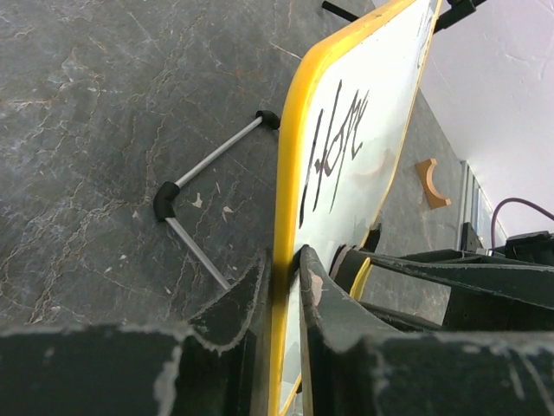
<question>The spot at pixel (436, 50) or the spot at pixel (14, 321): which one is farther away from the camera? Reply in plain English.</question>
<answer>Between the spot at pixel (14, 321) and the spot at pixel (436, 50), the one that lies farther from the camera is the spot at pixel (436, 50).</answer>
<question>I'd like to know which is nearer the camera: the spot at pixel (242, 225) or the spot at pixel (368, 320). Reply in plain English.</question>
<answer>Out of the spot at pixel (242, 225) and the spot at pixel (368, 320), closest to the camera is the spot at pixel (368, 320).</answer>
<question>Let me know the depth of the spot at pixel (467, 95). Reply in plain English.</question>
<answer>In this image, the depth of the spot at pixel (467, 95) is roughly 72.1 cm.</answer>
